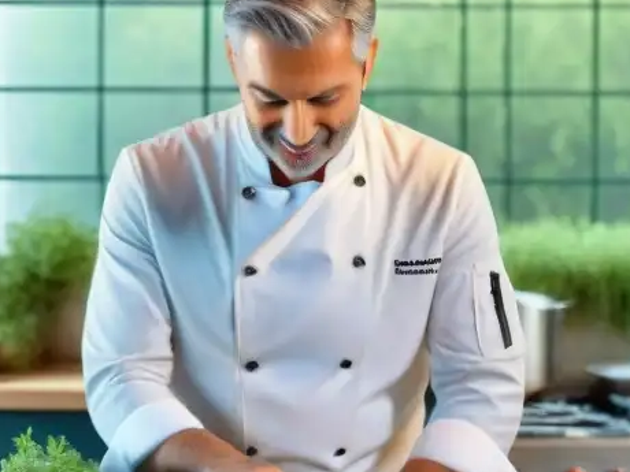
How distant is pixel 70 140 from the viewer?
16.3ft

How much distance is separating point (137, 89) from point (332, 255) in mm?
2583

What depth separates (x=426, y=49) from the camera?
199 inches

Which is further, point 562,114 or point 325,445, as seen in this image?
point 562,114

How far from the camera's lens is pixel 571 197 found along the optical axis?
5097 millimetres

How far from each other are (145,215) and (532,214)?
8.91 feet

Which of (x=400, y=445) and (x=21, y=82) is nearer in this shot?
(x=400, y=445)

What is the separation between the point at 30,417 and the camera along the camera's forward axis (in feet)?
13.6

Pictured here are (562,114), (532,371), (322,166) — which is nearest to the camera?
(322,166)

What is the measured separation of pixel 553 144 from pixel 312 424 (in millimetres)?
2728

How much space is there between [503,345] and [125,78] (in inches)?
108

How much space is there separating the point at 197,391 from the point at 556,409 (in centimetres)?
175

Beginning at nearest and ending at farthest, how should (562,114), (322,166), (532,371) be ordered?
(322,166) < (532,371) < (562,114)

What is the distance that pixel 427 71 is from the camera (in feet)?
16.6

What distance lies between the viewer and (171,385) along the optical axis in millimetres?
2606

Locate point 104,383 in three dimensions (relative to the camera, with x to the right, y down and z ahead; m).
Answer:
(-0.33, 0.23, 2.43)

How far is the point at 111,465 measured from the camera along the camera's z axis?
2378 millimetres

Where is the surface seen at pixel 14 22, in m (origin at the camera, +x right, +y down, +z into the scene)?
(-0.97, -0.69, 4.95)

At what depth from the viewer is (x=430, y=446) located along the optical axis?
2.35 m

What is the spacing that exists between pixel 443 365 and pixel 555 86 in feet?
8.97

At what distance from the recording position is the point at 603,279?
4.67m

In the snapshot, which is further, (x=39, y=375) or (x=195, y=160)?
(x=39, y=375)

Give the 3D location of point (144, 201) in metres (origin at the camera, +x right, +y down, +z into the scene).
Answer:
(-0.28, -0.06, 2.53)
